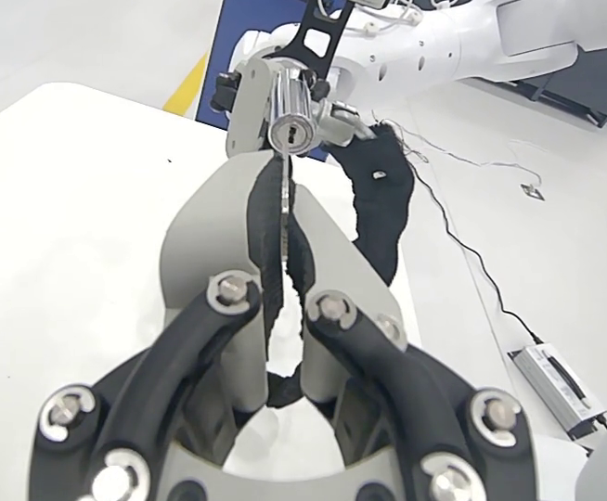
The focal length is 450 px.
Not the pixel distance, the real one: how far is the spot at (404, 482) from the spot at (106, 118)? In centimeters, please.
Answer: 69.8
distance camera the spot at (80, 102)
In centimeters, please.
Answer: 64.9
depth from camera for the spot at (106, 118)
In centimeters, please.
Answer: 64.4
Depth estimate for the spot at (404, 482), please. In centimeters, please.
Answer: 6.6
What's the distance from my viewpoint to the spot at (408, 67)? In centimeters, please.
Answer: 43.1
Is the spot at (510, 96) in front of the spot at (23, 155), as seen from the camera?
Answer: no
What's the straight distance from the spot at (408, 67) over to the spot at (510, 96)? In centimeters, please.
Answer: 434.4
